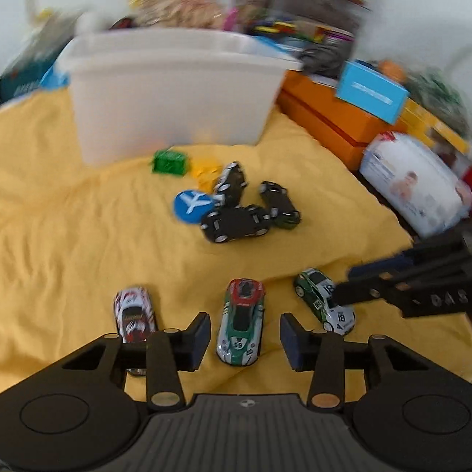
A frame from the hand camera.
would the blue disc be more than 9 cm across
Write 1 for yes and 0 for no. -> 0
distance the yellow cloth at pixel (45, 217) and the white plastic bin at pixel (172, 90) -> 17.6 cm
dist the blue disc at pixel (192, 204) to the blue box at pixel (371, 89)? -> 29.7 cm
